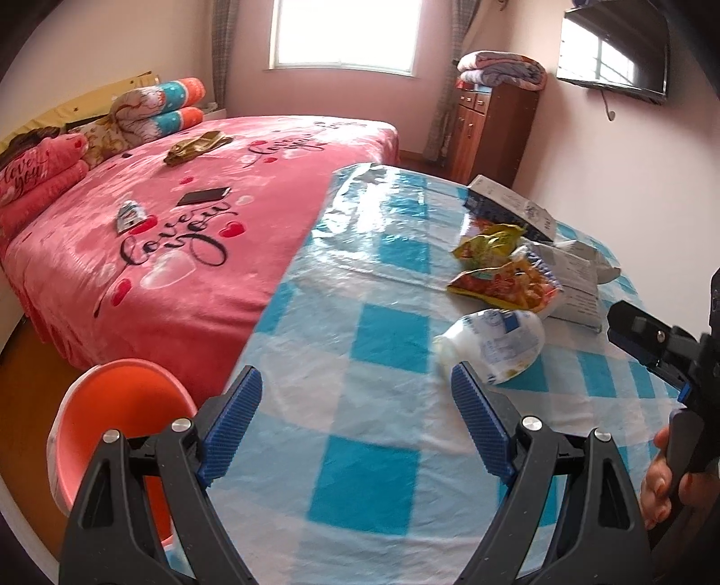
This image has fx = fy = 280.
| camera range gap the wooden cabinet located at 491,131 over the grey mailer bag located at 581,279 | 102.7 centimeters |
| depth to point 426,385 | 17.8 centimeters |
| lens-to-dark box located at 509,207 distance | 29.4 centimeters |
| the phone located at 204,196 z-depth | 58.8 centimeters |
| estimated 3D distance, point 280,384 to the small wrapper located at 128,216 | 66.6 centimeters |
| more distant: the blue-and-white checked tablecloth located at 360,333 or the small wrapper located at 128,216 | The small wrapper |
